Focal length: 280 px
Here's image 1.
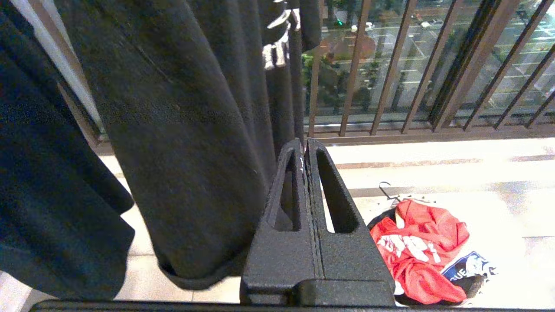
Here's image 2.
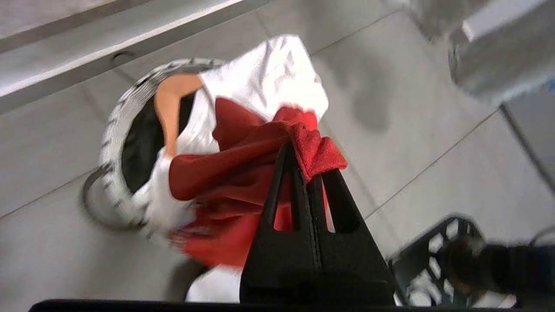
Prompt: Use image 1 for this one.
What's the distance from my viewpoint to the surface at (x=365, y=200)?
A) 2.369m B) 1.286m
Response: B)

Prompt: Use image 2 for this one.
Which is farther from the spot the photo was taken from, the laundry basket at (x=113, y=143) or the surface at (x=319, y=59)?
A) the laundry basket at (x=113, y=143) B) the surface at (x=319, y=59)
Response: B)

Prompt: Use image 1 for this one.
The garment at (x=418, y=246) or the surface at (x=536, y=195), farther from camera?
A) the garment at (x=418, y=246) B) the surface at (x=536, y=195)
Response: B)

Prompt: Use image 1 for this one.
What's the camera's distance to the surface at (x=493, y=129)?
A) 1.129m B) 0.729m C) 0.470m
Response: A)

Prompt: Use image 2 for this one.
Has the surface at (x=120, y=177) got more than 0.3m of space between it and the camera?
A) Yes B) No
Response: A)

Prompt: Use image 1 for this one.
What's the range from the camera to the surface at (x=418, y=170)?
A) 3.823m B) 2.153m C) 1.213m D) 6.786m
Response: C)

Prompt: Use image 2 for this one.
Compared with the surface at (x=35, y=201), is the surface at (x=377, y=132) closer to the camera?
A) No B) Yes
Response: A)

